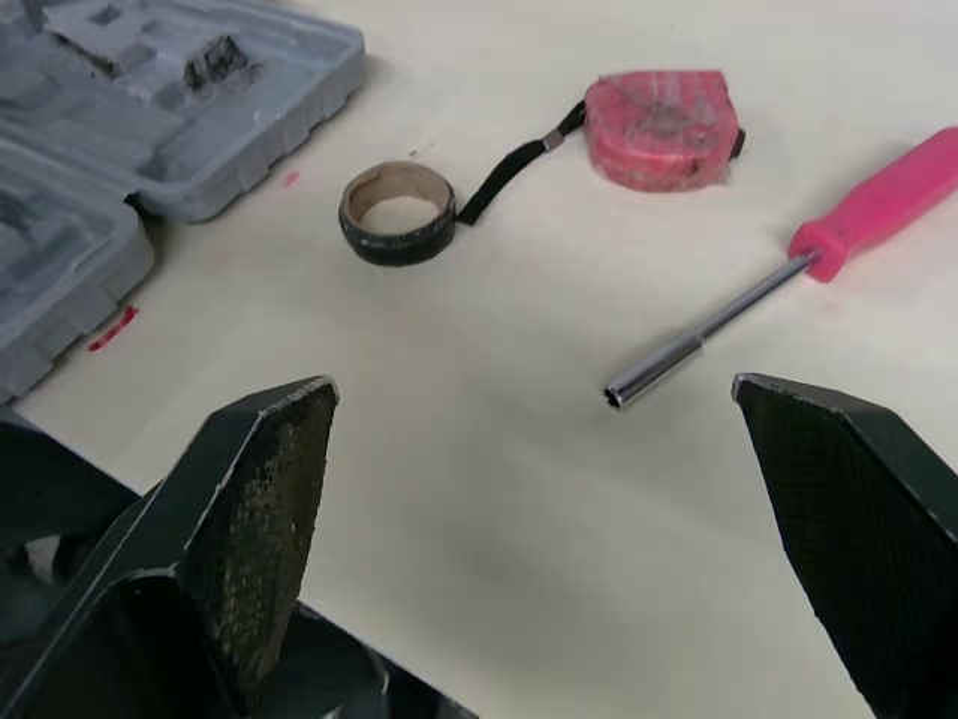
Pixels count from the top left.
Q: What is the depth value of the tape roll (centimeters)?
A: Around 23.1 cm.
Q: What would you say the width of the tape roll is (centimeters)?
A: My estimate is 4.1 cm.
